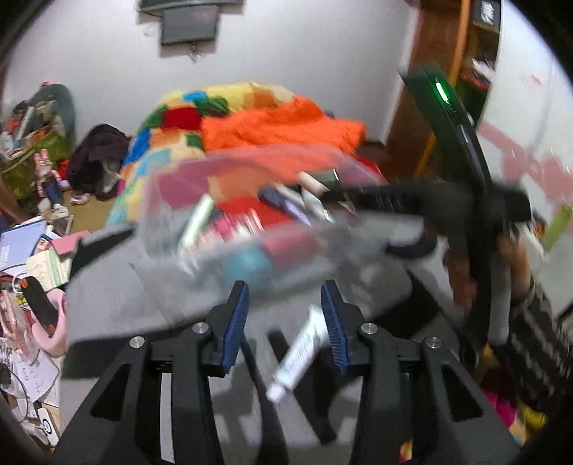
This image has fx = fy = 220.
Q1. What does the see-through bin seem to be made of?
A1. Clear plastic

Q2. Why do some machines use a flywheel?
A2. A flywheel stores spinning energy and helps keep the machine's speed steady.

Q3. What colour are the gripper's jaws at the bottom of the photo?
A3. Black

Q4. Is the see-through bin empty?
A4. No, there are several items inside the bin.

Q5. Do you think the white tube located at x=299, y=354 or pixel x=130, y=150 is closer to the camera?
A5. The white tube located at x=299, y=354.

